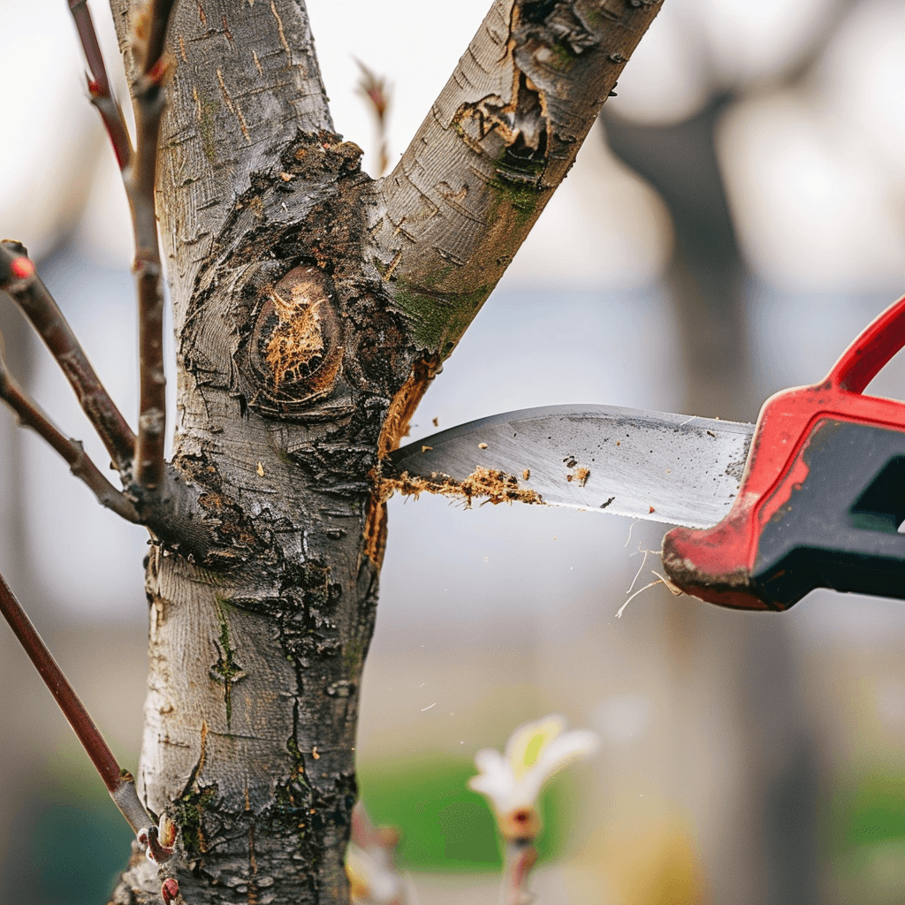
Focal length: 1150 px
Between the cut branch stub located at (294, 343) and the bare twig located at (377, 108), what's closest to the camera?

The cut branch stub

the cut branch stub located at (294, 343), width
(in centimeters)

3.0 centimeters

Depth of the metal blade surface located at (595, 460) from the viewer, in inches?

17.2 inches

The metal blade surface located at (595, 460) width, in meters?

0.039 meters

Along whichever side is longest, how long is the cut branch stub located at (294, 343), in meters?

0.050 meters

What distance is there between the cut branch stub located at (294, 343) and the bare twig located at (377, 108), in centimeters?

13.4 centimeters

